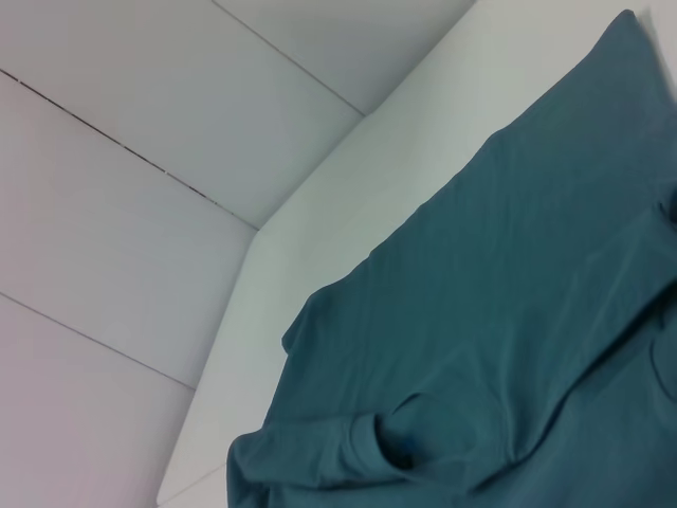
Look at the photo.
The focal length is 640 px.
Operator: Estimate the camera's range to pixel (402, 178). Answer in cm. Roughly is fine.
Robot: Relative to the camera, pixel (402, 178) sits at a depth of 79 centimetres.
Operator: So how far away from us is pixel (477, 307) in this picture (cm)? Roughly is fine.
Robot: Pixel (477, 307) has a depth from the camera of 50 centimetres.
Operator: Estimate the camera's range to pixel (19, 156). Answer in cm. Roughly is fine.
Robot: Pixel (19, 156) is at a depth of 112 centimetres.
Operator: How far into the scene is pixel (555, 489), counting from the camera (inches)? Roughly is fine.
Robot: In this image, the depth of pixel (555, 489) is roughly 12 inches.
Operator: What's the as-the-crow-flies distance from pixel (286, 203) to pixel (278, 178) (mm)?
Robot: The direct distance between pixel (286, 203) and pixel (278, 178) works out to 59 millimetres.
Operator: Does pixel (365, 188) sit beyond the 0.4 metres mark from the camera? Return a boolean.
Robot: True
